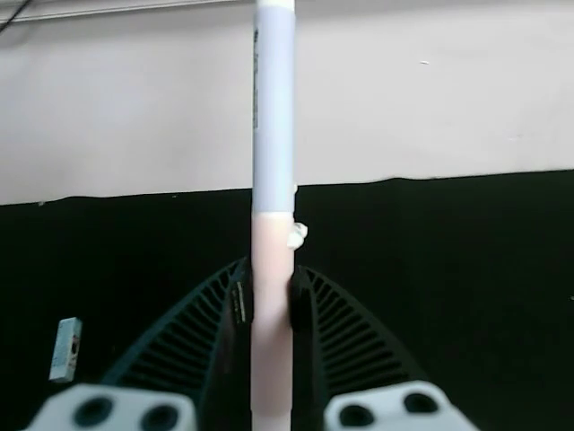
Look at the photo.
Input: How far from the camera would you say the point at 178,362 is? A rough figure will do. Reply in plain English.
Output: 9 centimeters, roughly.
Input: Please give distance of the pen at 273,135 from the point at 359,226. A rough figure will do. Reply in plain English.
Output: Around 36 centimeters, point to point.
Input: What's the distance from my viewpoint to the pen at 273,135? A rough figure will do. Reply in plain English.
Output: It's 14 centimeters away.
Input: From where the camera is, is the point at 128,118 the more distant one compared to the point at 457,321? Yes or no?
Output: yes
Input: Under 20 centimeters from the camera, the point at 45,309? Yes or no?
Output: no
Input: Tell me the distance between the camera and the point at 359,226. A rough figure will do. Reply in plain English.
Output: Roughly 48 centimeters from the viewpoint.
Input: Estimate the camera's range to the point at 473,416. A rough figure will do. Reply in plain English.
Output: I'd estimate 34 centimeters.
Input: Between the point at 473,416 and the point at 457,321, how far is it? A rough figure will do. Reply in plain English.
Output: About 8 centimeters apart.
